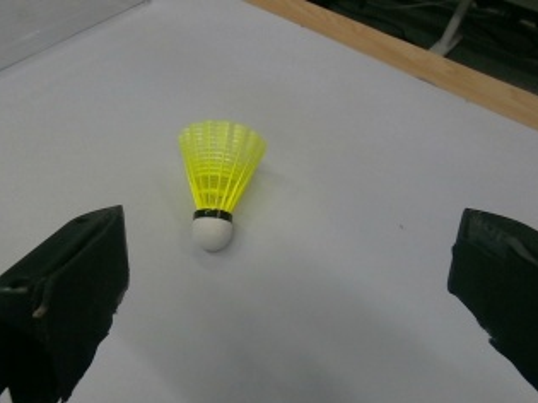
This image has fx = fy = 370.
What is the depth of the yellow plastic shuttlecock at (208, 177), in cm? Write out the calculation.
True size: about 6.9 cm
Edge pixels: (193, 218), (230, 121)
Size in the image = sqrt((230 - 193)^2 + (218 - 121)^2) = 104 px
Depth = focal length * true size / size in the image = 370 * 6.9 / 104 = 24.5 cm
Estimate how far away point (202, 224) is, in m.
0.24
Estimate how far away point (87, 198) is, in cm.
27.5
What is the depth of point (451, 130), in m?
0.34
